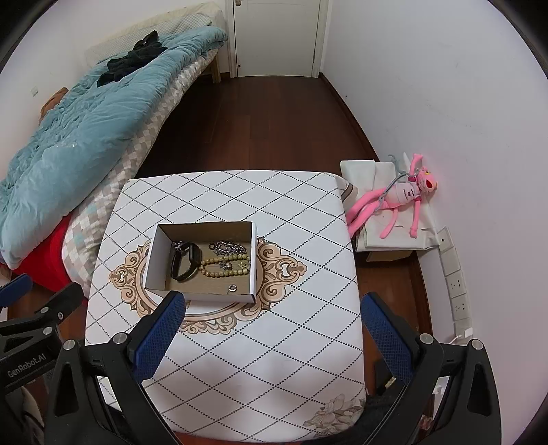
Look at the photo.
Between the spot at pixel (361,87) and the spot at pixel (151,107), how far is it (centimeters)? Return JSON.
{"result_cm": 121.3}

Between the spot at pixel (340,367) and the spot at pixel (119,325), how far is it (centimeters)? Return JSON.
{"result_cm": 41.0}

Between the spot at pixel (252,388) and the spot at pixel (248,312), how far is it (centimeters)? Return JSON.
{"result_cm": 13.2}

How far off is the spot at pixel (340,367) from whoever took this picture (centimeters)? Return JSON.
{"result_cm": 28.6}

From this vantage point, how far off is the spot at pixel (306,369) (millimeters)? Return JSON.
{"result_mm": 286}

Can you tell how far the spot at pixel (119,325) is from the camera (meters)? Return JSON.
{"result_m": 0.301}

